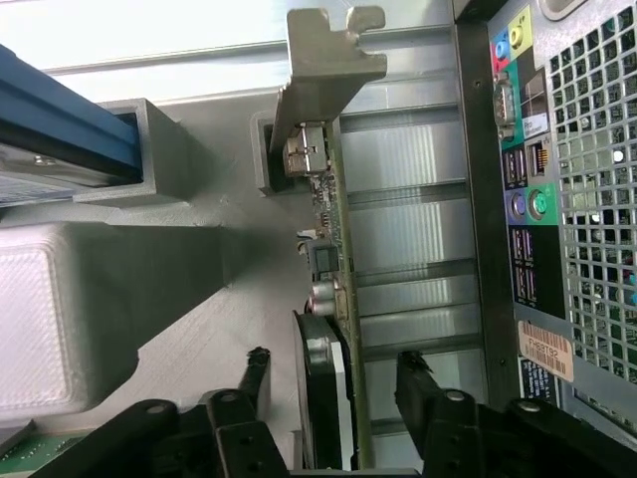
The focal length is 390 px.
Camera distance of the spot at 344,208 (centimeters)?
About 12.1 cm.
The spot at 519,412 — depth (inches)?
Roughly 3.7 in from the viewpoint.
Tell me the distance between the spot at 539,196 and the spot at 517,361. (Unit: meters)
That's roughly 0.082 m.
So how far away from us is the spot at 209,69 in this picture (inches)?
Looks like 7.7 in.
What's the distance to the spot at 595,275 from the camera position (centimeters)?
About 13.1 cm from the camera.
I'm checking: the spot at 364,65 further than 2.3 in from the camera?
yes
